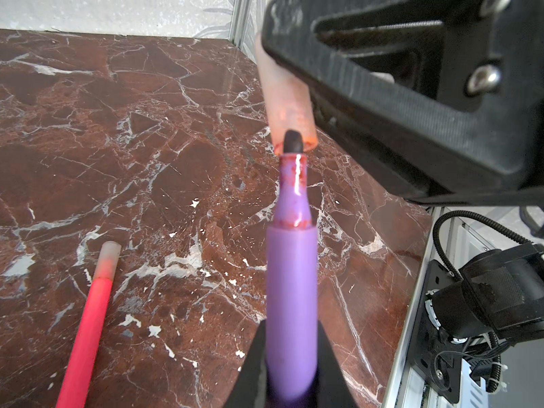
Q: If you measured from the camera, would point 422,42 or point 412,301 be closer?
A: Point 422,42
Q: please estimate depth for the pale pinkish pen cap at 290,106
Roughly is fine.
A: 0.07 m
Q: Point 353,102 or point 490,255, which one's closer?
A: Point 353,102
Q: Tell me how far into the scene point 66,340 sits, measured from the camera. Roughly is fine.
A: 0.20 m
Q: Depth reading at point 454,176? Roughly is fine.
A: 0.06 m
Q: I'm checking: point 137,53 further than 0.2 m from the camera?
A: Yep
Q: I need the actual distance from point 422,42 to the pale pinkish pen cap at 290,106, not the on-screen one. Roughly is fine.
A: 0.06 m
